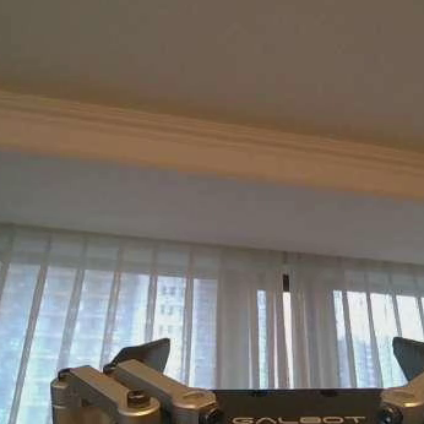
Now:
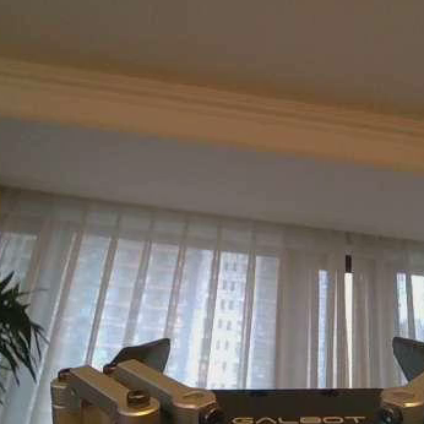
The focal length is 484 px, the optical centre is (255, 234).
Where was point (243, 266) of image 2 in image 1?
[181, 290]
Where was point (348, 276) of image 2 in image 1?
[286, 295]
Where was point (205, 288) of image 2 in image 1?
[142, 314]
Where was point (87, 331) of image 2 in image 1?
[15, 365]
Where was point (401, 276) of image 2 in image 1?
[337, 293]
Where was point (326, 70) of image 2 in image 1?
[258, 93]
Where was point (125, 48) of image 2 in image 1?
[52, 69]
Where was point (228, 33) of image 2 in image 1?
[160, 56]
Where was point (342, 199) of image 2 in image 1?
[278, 219]
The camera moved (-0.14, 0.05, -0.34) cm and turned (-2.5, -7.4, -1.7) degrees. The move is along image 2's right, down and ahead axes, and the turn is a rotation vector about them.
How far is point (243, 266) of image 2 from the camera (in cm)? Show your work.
Same point in image 1: (181, 290)
Lens distortion: small
Corrected for the turn = (181, 290) rotated by (2.5, 7.4, 1.7) degrees = (243, 267)
Parallax in y = 267 - 266 = 1 px, too small to triangulate
Depth ≈ 261.4 cm
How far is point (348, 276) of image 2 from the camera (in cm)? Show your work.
Same point in image 1: (286, 295)
Lens distortion: small
Corrected for the turn = (286, 295) rotated by (2.5, 7.4, 1.7) degrees = (348, 276)
Parallax in x = 348 - 348 = 0 px, too small to triangulate
Depth ≈ 269.9 cm
